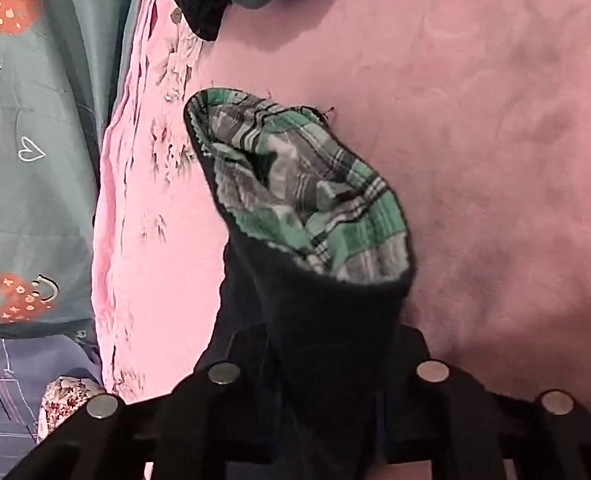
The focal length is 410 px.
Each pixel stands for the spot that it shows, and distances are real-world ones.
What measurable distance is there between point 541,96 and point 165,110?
416 mm

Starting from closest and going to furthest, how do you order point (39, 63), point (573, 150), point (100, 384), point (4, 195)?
point (573, 150) → point (39, 63) → point (4, 195) → point (100, 384)

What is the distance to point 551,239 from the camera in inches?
3.12

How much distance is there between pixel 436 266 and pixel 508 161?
0.04 meters

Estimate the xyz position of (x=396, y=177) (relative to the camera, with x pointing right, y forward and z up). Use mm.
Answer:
(33, 129, 20)

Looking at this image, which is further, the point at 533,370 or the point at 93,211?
the point at 93,211

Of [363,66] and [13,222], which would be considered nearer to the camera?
[363,66]

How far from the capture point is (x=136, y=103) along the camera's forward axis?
0.53m

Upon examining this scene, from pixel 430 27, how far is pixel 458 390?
10.8 cm

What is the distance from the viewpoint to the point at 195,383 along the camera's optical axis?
81 mm

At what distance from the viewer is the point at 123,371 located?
706mm

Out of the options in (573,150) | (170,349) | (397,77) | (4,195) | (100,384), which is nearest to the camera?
(573,150)

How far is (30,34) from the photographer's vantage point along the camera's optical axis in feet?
1.47

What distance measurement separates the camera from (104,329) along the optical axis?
0.75m

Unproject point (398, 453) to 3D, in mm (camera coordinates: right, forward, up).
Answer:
(19, 70, -42)

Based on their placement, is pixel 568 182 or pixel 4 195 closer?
pixel 568 182

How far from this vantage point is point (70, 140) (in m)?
0.57

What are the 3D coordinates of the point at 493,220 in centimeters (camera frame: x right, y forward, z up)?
(5.0, 9.5, 0.4)

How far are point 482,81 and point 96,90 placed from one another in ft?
1.99

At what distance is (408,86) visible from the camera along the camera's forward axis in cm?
12.5

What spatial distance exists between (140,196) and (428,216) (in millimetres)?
466

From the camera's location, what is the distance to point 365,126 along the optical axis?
14.6 cm

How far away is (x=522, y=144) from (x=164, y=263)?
392mm
